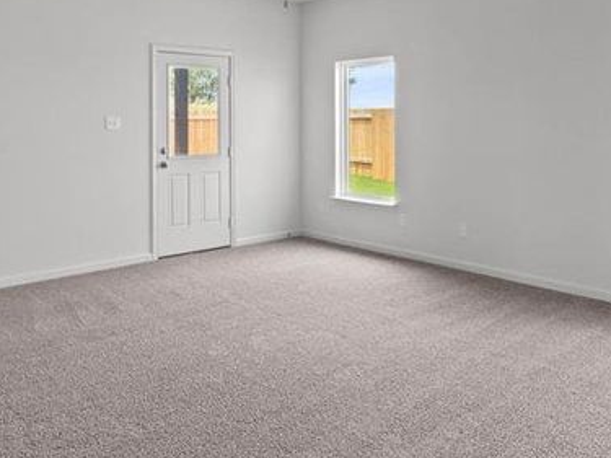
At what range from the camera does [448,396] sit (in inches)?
126

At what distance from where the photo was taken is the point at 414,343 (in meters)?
3.93

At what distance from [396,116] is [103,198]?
2749 millimetres

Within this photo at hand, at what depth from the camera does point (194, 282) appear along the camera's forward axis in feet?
17.9

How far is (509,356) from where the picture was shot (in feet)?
12.1

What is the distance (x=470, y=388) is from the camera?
328cm

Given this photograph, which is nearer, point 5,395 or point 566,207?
point 5,395

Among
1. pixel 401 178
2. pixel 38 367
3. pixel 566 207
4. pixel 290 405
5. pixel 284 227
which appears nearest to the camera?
pixel 290 405

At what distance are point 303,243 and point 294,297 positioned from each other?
78.4 inches

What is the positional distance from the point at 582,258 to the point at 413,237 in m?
1.72

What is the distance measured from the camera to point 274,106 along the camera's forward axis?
6.93m

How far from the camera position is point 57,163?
5630 millimetres

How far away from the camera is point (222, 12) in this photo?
6329 millimetres

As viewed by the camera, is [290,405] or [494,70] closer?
[290,405]

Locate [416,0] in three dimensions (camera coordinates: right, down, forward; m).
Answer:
(1.03, -2.10, 5.65)

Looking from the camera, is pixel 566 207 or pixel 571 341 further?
pixel 566 207

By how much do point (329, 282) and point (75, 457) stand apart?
278cm

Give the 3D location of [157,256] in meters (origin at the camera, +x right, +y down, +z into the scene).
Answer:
(-1.35, 0.21, 6.29)

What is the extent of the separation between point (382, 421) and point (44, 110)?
3978 millimetres

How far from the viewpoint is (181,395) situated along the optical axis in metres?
3.34

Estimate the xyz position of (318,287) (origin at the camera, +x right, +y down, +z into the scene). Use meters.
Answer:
(0.12, 0.43, 5.19)

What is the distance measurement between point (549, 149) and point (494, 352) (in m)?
1.87

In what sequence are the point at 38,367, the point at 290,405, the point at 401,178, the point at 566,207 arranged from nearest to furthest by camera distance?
the point at 290,405 < the point at 38,367 < the point at 566,207 < the point at 401,178
